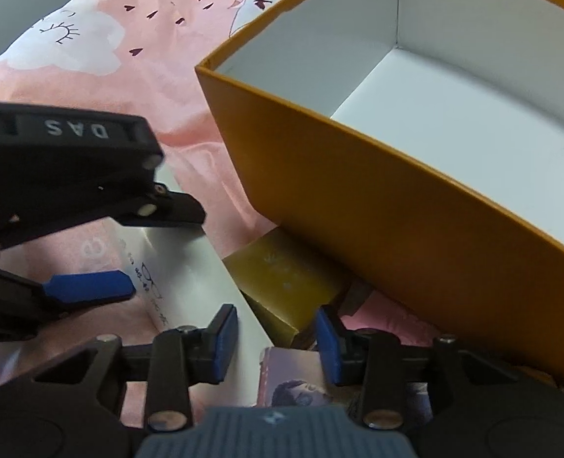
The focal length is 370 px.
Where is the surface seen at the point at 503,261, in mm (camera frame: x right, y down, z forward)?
(72, 10, 103)

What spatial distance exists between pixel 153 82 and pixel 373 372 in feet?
1.006

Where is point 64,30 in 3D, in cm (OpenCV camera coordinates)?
(-21.8, -19.9, 27.8)

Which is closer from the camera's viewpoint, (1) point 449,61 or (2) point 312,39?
(2) point 312,39

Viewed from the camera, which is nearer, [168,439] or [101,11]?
[168,439]

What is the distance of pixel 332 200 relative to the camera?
149 millimetres

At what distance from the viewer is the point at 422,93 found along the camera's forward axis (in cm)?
25.7

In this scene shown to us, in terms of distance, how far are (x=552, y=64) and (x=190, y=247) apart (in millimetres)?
278

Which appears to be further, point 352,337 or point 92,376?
point 352,337

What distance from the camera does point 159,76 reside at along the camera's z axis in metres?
0.300

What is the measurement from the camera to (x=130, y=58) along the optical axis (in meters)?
0.314

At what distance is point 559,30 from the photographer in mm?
172

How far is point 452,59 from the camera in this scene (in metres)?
0.258

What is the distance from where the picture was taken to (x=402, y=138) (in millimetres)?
242

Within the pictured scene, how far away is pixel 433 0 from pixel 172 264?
0.873 feet

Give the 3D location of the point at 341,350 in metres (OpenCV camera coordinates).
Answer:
(0.016, 0.034, 0.096)

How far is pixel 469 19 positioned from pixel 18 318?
341 mm

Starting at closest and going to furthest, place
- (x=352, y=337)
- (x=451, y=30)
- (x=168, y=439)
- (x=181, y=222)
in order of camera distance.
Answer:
(x=168, y=439) < (x=352, y=337) < (x=181, y=222) < (x=451, y=30)

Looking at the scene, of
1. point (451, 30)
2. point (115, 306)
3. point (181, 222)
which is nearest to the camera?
point (181, 222)

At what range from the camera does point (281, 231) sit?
212 millimetres

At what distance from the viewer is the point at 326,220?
0.166m

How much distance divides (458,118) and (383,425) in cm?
25.1
